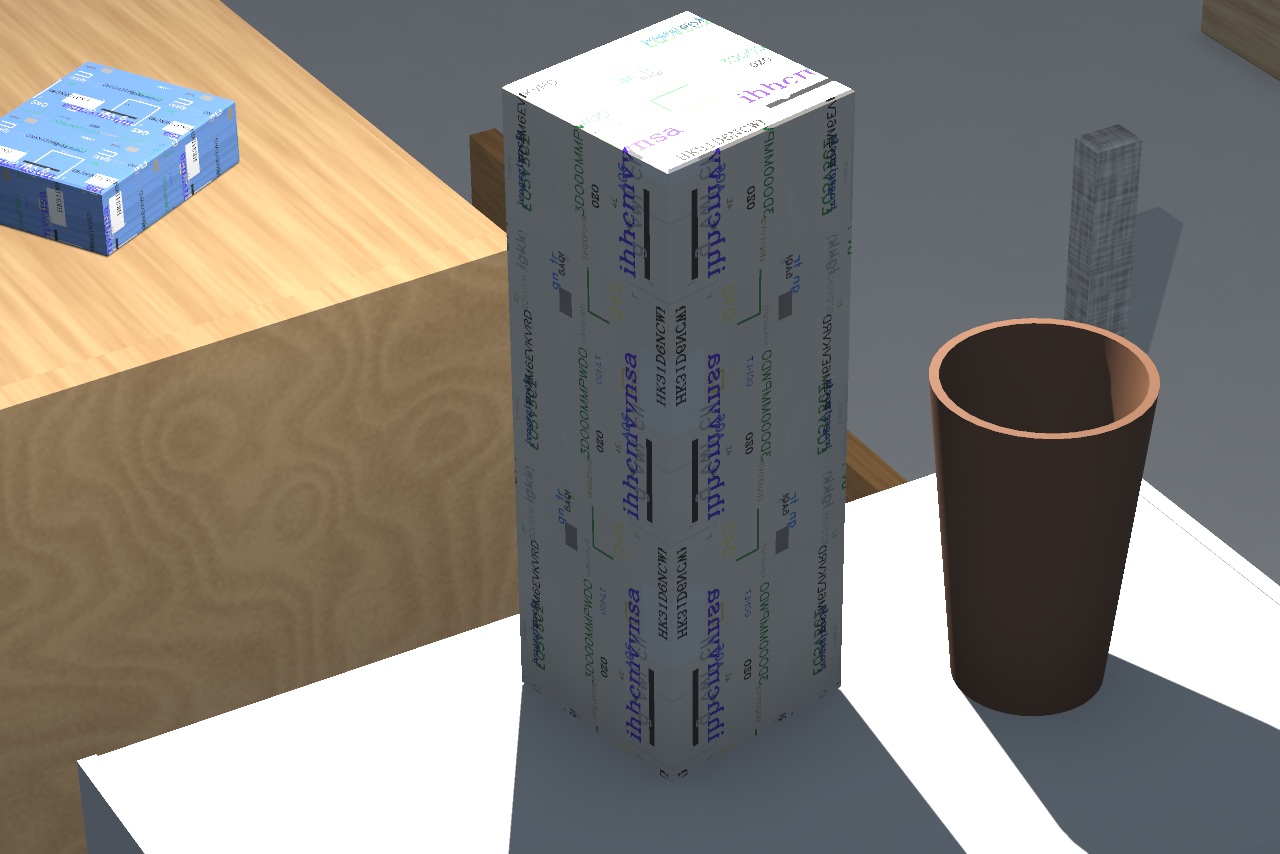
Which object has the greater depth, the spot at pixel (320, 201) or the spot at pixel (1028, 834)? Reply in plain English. Farther: the spot at pixel (320, 201)
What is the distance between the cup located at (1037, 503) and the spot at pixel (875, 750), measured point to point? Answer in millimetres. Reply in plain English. 95 millimeters or so.
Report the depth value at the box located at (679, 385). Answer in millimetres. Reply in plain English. That's 1014 millimeters.
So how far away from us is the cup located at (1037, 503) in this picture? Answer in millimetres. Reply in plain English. The depth is 1063 millimeters.
